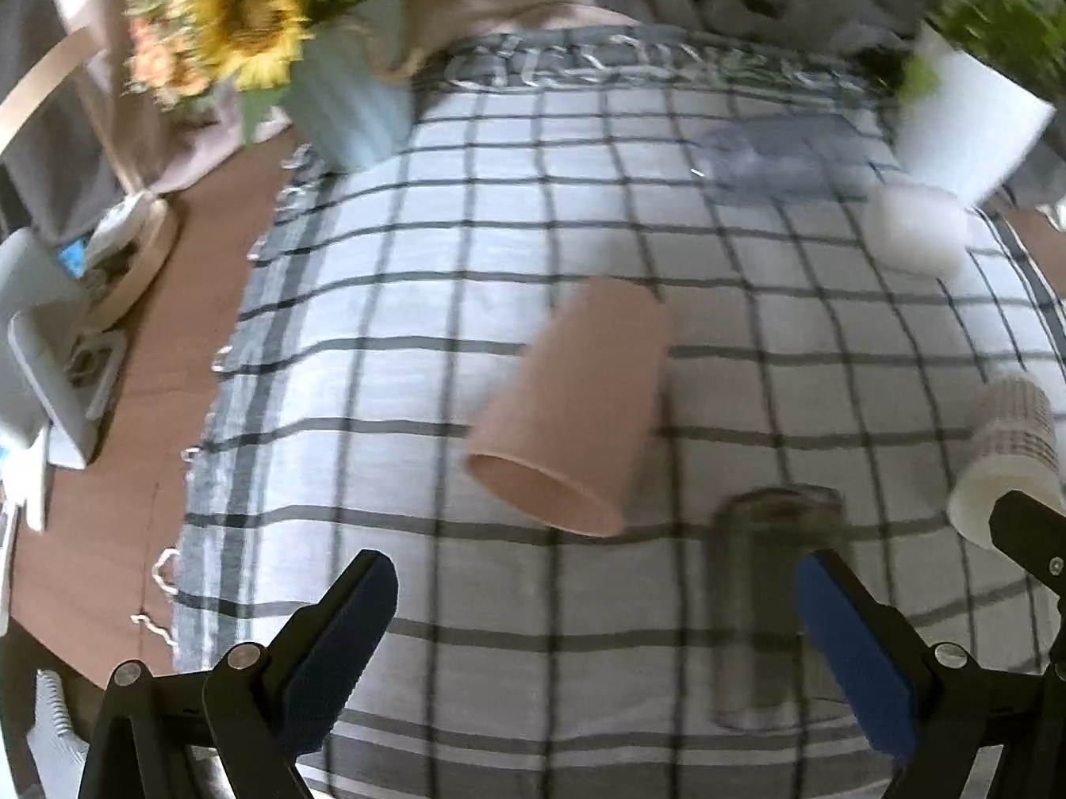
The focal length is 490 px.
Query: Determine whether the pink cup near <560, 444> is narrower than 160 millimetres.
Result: yes
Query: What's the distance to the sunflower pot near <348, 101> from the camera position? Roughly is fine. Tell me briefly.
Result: Roughly 292 millimetres.
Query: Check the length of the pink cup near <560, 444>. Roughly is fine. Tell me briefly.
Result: Roughly 119 millimetres.
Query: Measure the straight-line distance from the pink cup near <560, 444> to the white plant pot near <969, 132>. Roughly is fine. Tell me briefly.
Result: The distance is about 420 millimetres.
